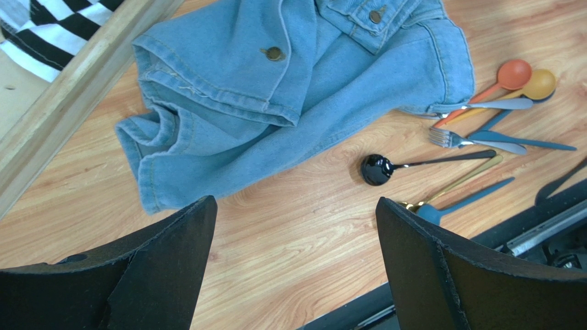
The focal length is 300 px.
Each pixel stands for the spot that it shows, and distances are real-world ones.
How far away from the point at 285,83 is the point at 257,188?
0.122 meters

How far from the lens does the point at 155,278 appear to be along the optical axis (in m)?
0.086

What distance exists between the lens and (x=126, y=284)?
7.1cm

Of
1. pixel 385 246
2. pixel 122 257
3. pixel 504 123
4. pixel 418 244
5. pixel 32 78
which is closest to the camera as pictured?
pixel 122 257

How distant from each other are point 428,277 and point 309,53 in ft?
0.941

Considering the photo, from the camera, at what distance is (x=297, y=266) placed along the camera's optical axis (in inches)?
13.64

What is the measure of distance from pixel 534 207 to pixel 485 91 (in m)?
0.181

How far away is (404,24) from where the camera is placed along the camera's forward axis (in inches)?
14.99

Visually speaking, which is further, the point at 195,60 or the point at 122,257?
the point at 195,60

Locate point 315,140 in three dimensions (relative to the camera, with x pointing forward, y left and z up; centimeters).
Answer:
(33.0, -2.0, 3.1)

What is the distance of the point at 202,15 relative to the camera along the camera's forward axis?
1.068 feet

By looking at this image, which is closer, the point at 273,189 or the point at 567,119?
the point at 273,189

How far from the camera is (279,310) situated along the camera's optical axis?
0.338 m

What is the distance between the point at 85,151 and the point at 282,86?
0.720 ft

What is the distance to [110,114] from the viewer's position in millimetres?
320

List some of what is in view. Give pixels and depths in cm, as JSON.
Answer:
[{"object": "silver fork", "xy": [445, 139], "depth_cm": 39.4}, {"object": "orange spoon", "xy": [513, 72], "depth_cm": 41.5}, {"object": "black spoon", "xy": [377, 169], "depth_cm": 34.8}, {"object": "crumpled denim jacket", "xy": [296, 90], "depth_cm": 31.7}, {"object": "blue spoon", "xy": [475, 195], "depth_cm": 39.4}, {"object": "gold spoon", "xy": [462, 180], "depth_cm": 39.5}]

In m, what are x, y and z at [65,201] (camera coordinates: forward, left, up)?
(0.305, 0.240, -0.035)

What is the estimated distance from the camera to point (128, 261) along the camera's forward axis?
2.85 inches
